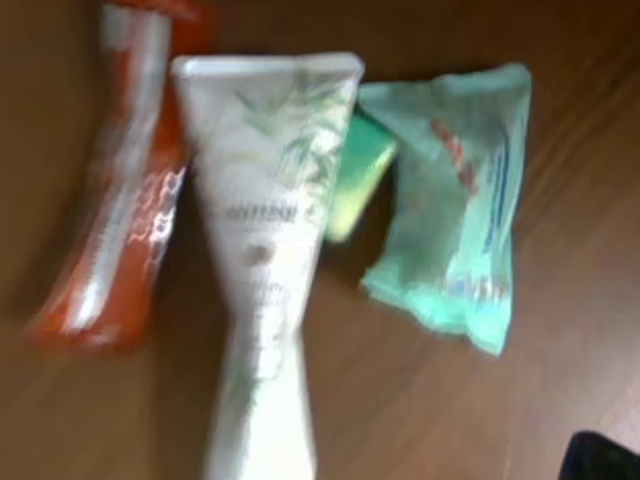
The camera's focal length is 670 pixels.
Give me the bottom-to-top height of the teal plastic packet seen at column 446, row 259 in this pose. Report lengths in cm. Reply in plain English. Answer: As it sits, the teal plastic packet seen at column 446, row 259 is 4.8 centimetres tall.
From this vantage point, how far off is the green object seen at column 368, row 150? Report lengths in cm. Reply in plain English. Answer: The green object seen at column 368, row 150 sits 29.0 centimetres from the camera.
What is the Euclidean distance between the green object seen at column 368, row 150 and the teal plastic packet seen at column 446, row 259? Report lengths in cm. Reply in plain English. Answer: The 3D distance between the green object seen at column 368, row 150 and the teal plastic packet seen at column 446, row 259 comes to 5.7 centimetres.
